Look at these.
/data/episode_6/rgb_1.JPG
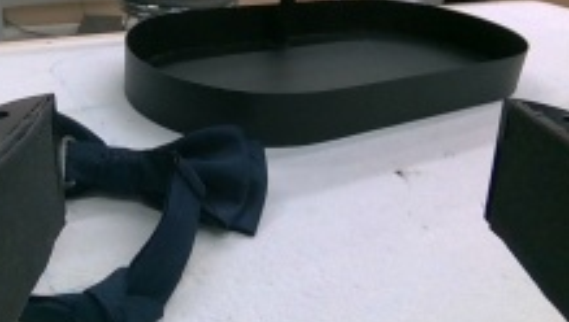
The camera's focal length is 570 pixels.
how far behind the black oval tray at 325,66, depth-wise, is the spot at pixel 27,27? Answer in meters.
2.008 meters
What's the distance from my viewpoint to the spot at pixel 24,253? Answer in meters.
0.082 meters
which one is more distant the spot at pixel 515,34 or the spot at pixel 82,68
the spot at pixel 515,34
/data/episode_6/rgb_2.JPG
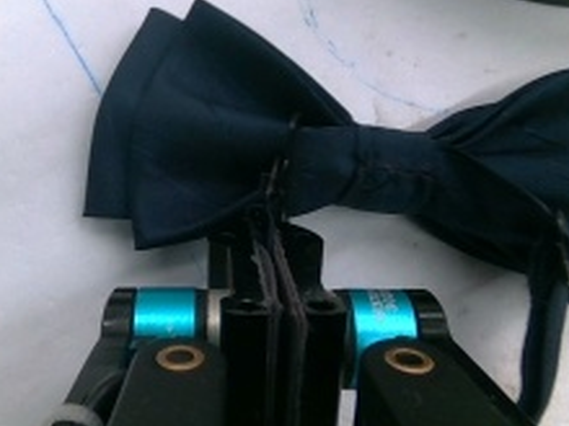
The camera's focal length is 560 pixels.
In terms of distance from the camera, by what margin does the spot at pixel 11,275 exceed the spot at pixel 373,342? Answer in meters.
0.029 meters
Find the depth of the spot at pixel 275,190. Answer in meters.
0.099 meters
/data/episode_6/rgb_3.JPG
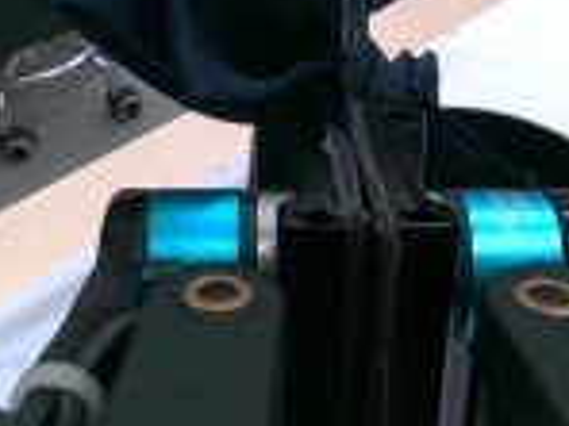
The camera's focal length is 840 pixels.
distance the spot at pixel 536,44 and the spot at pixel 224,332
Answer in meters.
0.508 meters
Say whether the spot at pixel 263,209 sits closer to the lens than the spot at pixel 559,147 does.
yes
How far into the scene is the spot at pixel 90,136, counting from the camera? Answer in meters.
1.512 meters
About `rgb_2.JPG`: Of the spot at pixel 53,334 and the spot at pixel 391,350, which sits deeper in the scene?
the spot at pixel 53,334
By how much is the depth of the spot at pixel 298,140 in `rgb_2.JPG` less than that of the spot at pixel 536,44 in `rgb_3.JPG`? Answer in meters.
0.436 meters
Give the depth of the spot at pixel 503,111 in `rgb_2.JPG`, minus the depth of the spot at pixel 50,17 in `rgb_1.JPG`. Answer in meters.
-2.331 meters
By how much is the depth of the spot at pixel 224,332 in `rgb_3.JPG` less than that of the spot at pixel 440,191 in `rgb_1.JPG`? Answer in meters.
0.206 meters
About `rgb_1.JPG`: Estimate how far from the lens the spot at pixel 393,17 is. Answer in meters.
0.491 meters
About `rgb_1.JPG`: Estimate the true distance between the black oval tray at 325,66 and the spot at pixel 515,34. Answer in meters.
0.144 meters
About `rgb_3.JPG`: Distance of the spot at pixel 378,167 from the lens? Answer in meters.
0.092 meters
